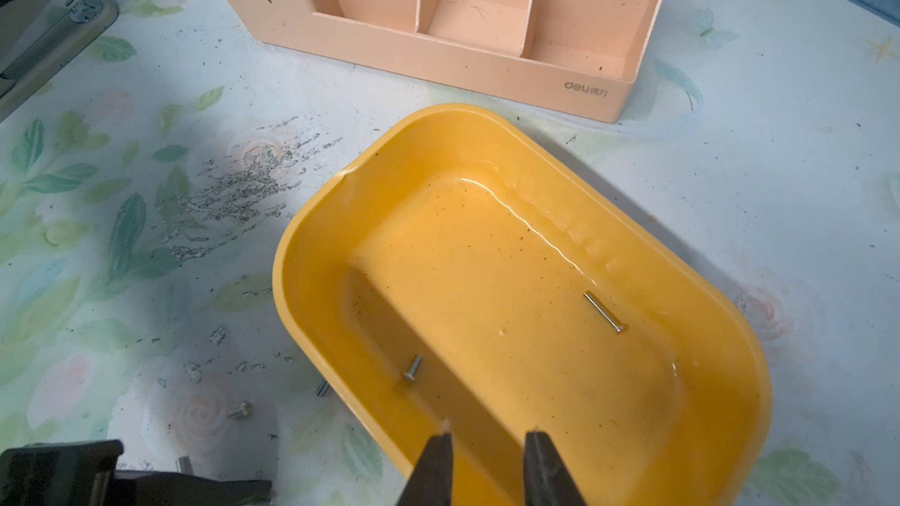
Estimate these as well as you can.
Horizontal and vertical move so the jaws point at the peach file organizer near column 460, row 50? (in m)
left by 0.016, up by 0.081

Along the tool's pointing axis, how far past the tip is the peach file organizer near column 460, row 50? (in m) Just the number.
0.245

